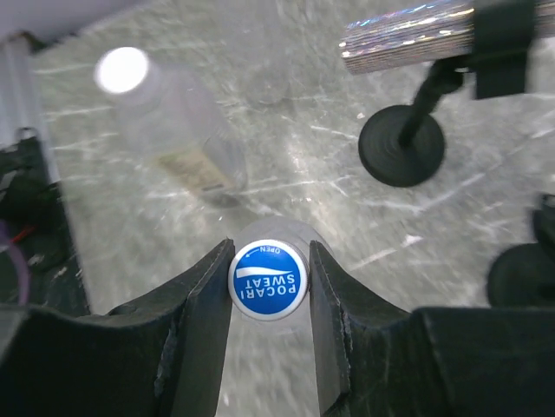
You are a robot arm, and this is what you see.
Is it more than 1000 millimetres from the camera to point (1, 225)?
No.
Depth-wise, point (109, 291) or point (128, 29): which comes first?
Point (109, 291).
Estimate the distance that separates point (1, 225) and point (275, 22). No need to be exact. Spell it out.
Four hundred eighty-one millimetres.
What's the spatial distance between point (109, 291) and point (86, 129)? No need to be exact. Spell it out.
Two hundred forty-five millimetres.
